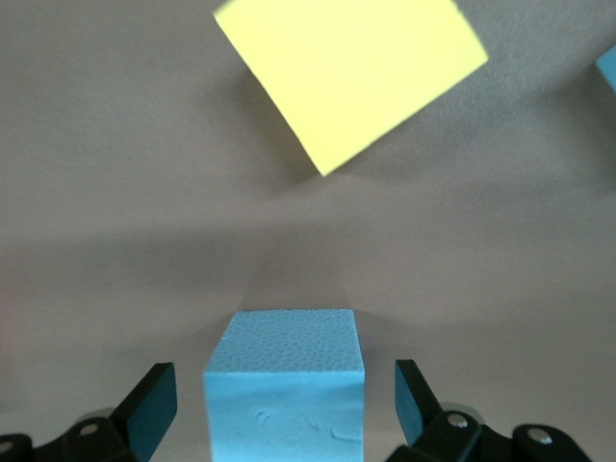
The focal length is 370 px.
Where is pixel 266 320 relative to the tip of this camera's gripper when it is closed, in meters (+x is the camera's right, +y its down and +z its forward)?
(-0.011, -0.017, 0.017)

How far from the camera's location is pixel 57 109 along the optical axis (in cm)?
17.8

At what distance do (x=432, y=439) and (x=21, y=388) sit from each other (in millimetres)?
225

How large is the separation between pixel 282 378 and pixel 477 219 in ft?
0.389

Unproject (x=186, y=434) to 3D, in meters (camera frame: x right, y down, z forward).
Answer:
(-0.070, 0.114, 0.208)

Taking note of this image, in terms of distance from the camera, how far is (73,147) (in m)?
0.181

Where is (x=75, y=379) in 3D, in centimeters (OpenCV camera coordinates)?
(-13.0, 8.2, 20.4)

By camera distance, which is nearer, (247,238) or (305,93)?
(305,93)

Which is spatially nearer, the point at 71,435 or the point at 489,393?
the point at 71,435

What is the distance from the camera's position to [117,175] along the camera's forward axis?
0.600 feet

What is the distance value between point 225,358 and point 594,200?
184 mm

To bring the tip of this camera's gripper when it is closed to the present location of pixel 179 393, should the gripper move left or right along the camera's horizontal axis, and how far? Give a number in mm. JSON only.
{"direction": "left", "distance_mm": 61}

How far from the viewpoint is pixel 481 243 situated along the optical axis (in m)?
0.183

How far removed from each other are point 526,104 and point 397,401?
14.4 centimetres

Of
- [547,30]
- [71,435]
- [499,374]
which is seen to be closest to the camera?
[71,435]

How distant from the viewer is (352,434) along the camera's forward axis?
134 mm

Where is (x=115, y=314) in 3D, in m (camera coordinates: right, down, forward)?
(-0.103, 0.043, 0.197)

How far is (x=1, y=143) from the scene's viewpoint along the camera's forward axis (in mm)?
182

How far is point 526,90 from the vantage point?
170mm

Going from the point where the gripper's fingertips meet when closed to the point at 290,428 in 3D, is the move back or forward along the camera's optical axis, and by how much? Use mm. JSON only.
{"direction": "back", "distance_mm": 29}

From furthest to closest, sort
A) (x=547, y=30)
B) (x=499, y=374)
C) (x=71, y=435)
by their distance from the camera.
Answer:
(x=499, y=374)
(x=547, y=30)
(x=71, y=435)

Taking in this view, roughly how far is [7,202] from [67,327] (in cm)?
7.1

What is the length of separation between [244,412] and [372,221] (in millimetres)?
101

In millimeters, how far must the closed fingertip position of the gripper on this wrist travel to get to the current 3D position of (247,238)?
65

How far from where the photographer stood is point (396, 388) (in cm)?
14.7

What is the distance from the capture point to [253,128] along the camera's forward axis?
17.6 cm
